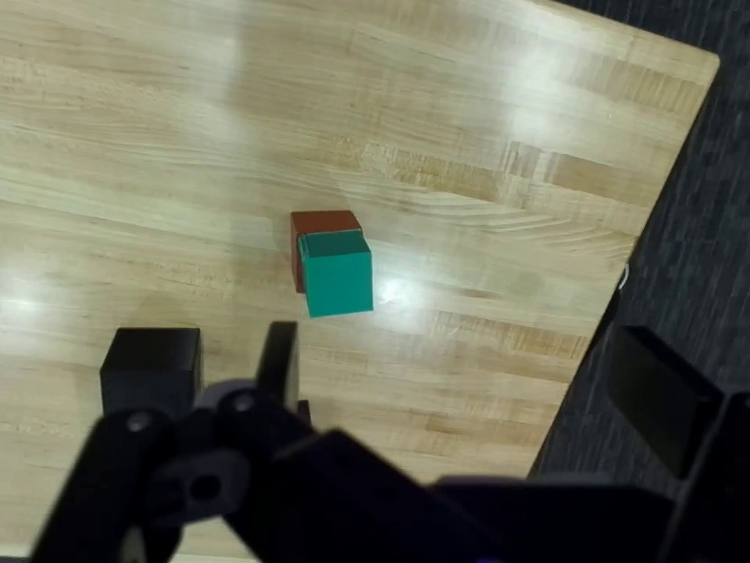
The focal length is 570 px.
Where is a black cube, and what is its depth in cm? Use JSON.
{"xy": [150, 370], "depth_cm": 42.2}
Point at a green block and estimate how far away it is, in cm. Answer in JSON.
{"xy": [334, 251], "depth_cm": 38.4}
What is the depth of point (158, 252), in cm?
45.2
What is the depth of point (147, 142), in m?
0.42
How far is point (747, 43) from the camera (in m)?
1.45
